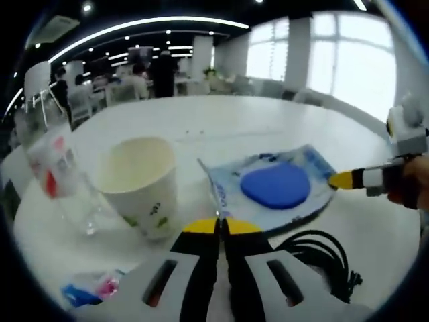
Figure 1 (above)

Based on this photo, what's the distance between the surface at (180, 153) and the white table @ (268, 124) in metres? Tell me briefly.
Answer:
approx 0.288 m
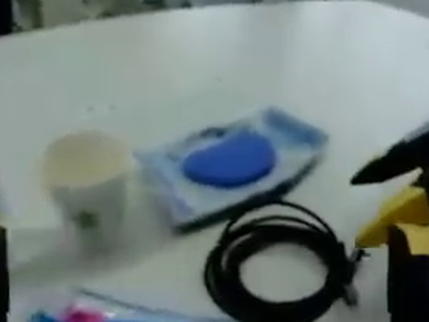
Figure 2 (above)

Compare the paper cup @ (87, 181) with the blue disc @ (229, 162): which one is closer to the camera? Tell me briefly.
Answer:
The paper cup is closer.
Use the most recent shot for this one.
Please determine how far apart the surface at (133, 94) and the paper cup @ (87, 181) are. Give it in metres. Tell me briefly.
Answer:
Somewhere around 0.302 m.
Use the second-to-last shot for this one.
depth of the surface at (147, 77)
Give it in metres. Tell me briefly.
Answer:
About 2.319 m.
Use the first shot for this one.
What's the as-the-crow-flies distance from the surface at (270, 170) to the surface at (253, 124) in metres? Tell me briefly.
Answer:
~0.231 m
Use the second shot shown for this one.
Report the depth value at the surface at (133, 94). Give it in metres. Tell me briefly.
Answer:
Depth: 0.487 m.
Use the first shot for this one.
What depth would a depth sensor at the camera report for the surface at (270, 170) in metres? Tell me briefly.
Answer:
It's about 0.195 m away.
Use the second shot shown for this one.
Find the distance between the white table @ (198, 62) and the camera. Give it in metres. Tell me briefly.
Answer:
I'd estimate 0.616 m.
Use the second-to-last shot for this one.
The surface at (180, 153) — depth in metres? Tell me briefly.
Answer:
Around 0.240 m.
